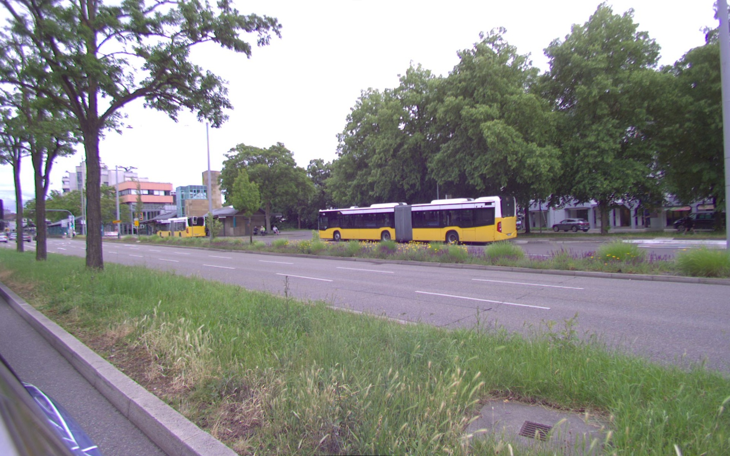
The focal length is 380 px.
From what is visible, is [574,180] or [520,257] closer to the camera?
[520,257]

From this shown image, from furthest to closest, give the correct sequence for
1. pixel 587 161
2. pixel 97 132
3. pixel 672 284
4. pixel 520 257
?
pixel 587 161 > pixel 520 257 > pixel 97 132 > pixel 672 284

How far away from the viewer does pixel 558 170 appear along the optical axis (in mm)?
24662

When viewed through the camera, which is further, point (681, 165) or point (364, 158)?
point (364, 158)

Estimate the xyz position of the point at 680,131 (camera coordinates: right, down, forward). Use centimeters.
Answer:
(2040, -591, 2413)

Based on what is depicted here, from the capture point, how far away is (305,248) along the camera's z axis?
74.8 feet

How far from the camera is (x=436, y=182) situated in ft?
107

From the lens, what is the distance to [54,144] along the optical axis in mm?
16066

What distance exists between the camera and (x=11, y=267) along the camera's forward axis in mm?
14306

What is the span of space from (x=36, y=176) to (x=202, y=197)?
54325 millimetres

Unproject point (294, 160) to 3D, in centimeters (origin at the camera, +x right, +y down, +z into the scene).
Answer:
(-886, -868, 5147)

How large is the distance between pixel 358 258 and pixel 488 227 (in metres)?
9.53

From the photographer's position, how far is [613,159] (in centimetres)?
2431

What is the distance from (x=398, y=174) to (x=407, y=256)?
52.2ft

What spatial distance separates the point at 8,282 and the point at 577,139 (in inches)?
1206

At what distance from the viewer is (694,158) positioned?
2658 cm

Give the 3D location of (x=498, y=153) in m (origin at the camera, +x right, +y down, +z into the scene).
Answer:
(8.86, -4.55, 24.15)

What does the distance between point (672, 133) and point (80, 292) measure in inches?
1264

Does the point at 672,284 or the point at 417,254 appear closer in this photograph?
the point at 672,284

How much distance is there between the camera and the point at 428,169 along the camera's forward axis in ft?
102

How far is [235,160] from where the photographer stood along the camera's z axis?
2048 inches

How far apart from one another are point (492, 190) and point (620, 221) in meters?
32.2

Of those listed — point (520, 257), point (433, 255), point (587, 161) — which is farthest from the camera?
point (587, 161)
